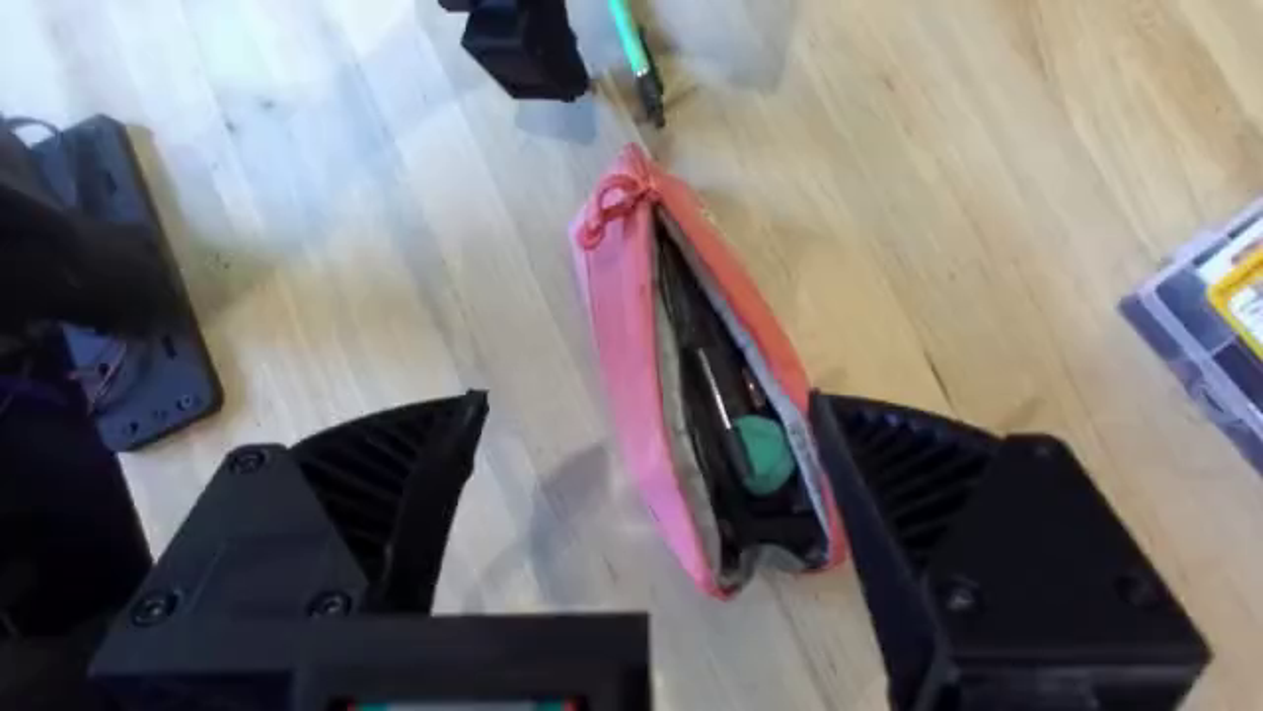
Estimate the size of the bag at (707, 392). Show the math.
True span ≈ 20.9 cm
Edge pixels: (650, 160), (752, 574)
Span in pixels = √((752 - 650)² + (574 - 160)²) = 426 px
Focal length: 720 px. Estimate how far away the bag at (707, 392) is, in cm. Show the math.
Depth = focal length × true span / span in pixels = 720 × 20.9 / 426 = 35.3 cm
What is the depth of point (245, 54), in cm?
45.5
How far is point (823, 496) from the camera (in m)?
0.306
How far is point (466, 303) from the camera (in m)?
0.425
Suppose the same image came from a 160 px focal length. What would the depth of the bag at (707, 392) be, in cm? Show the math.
Depth = focal length × true span / span in pixels = 160 × 20.9 / 426 = 7.8 cm
